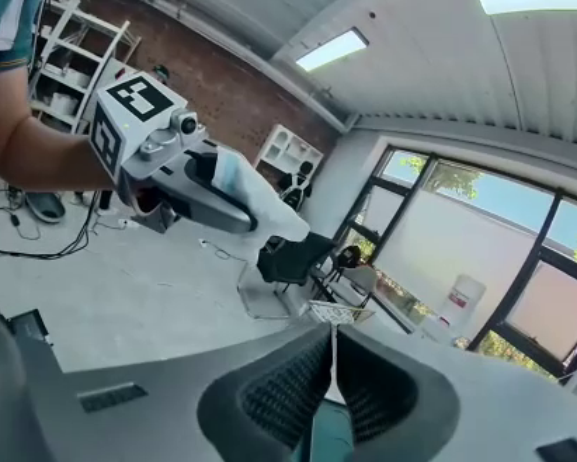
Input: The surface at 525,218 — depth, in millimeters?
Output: The depth is 1528 millimeters.
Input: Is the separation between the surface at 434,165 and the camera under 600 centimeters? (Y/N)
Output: Y
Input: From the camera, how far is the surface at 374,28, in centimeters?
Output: Maybe 153.5 centimeters.
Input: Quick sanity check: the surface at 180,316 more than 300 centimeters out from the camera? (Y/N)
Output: N
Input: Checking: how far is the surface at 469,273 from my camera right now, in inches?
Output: I'd estimate 79.3 inches.
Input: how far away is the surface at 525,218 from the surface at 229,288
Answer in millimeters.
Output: The distance is about 3616 millimeters.
